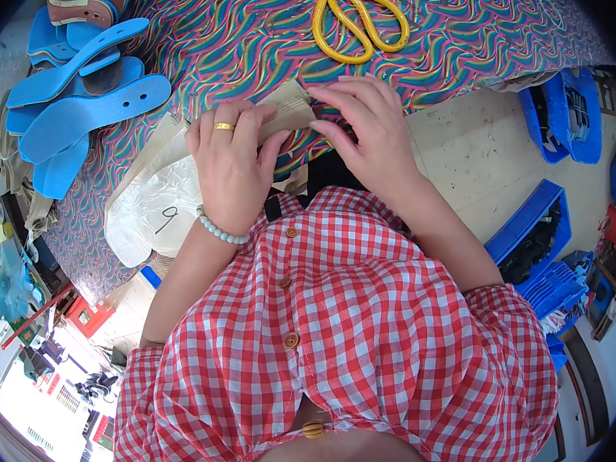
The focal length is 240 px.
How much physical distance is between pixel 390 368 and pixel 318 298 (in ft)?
0.25

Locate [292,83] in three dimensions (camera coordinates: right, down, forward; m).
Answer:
(-0.015, -0.160, 0.220)

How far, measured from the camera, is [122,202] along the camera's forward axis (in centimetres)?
30.2

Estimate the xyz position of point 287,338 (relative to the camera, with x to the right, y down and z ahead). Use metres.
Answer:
(-0.015, 0.078, 0.158)

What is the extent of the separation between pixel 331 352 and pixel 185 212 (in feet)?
0.85

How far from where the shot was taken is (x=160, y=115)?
0.24 meters

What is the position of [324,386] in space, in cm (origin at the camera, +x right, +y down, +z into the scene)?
(1.1, 9.8, 12.6)

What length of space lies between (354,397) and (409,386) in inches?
1.41

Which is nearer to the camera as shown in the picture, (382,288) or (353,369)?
(353,369)

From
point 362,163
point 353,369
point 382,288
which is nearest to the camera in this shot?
point 353,369

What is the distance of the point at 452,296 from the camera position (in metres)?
0.14

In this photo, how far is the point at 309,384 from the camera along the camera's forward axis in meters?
0.13

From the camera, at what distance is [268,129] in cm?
23.3

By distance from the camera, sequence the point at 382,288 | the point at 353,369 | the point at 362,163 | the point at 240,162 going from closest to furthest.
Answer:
1. the point at 353,369
2. the point at 382,288
3. the point at 240,162
4. the point at 362,163

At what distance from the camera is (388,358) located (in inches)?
5.21

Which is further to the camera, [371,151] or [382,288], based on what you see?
[371,151]

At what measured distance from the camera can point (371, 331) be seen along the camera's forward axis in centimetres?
13.6

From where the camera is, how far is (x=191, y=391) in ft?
0.39

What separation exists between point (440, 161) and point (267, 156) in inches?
35.98

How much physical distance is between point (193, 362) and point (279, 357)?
63 millimetres

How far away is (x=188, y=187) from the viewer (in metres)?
0.27

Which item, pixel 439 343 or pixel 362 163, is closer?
pixel 439 343

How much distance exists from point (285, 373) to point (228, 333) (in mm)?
49
